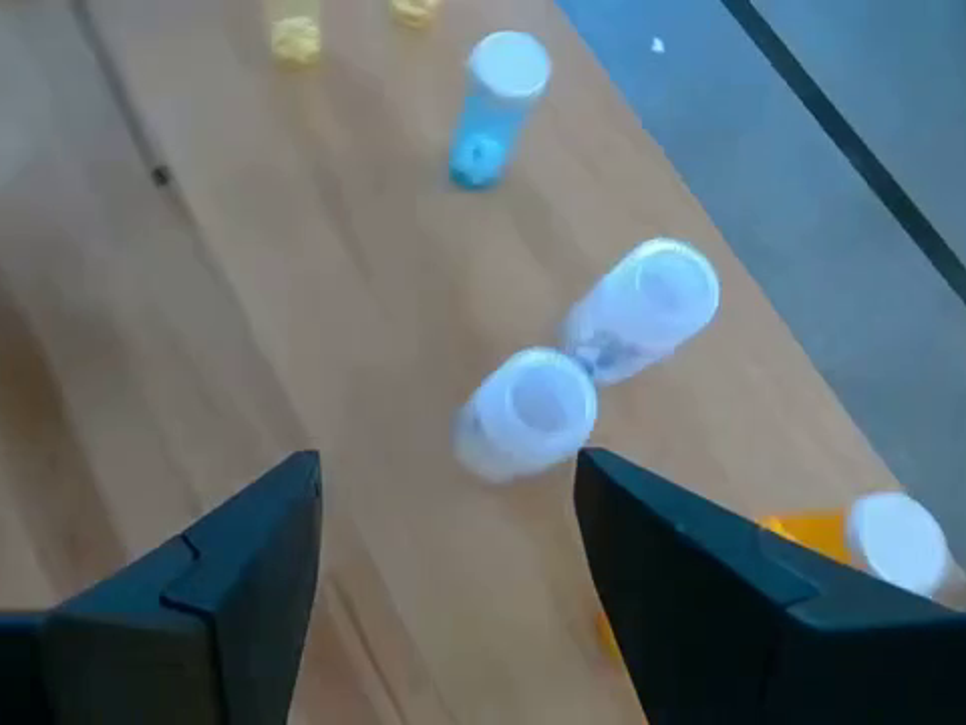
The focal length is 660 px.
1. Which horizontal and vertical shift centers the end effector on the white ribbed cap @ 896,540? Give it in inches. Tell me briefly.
I'd say 5.1 inches to the right and 2.2 inches down.
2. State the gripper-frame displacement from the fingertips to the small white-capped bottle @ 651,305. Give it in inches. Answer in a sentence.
The fingertips need to go 2.6 inches to the right, 0.1 inches up and 3.7 inches forward.
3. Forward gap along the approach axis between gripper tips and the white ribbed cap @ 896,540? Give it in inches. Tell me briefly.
It's 2.3 inches.
